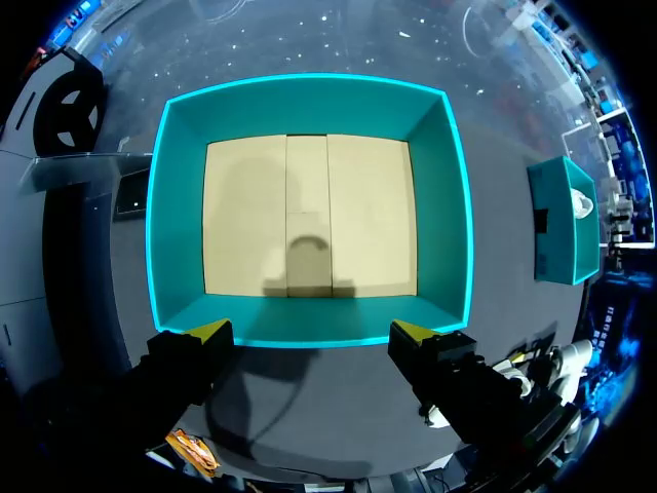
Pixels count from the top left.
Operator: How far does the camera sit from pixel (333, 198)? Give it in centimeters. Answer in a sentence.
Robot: The camera sees pixel (333, 198) at a depth of 33.2 cm.
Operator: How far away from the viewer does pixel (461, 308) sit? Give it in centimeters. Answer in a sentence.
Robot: Measured from the camera, pixel (461, 308) is 21.1 cm away.
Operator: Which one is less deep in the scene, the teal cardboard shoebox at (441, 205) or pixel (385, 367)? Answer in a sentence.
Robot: Between the teal cardboard shoebox at (441, 205) and pixel (385, 367), the one more in the foreground is the teal cardboard shoebox at (441, 205).
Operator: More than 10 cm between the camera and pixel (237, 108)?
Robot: yes
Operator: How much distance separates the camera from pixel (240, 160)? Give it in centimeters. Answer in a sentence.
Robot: Seen from the camera, pixel (240, 160) lies at a depth of 32.5 cm.
